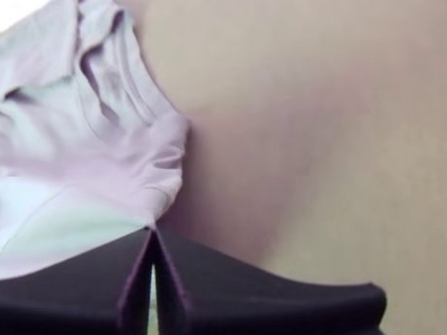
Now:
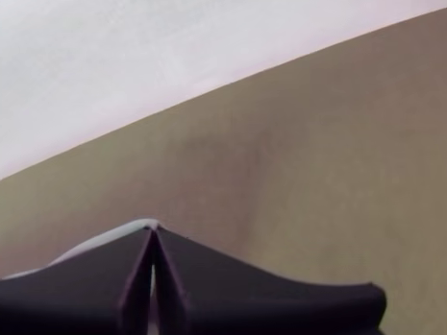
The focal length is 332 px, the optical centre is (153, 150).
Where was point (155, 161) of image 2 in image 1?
out of view
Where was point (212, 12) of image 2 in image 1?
out of view
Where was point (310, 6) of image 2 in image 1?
out of view
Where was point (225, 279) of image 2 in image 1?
on the gripper
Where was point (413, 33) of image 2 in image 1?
out of view
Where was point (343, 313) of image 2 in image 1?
on the gripper
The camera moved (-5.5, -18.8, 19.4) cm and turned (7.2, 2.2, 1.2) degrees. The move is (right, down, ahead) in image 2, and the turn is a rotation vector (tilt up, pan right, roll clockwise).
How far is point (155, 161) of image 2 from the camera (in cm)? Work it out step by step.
Match in image 1: out of view, so can't triangulate
Estimated depth ~ 22.9 cm
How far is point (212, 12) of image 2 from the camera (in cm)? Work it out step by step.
Match in image 1: out of view, so can't triangulate
Estimated depth ~ 22.1 cm
